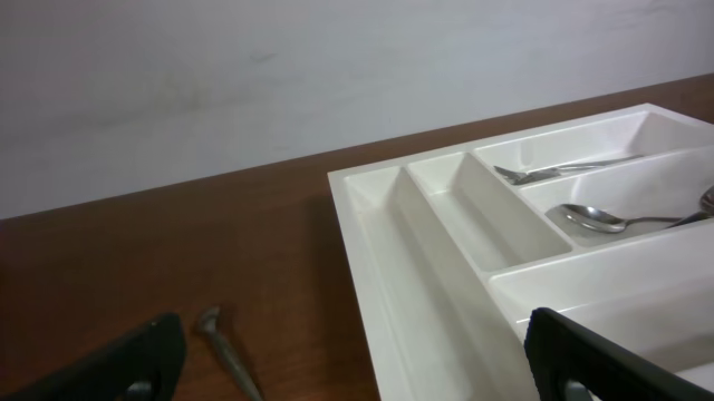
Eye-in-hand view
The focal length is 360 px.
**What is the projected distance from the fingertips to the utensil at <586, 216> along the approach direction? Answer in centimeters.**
24.9cm.

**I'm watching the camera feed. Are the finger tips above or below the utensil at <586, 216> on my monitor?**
Below.

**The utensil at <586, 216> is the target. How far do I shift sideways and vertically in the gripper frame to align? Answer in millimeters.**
230mm right / 101mm down.

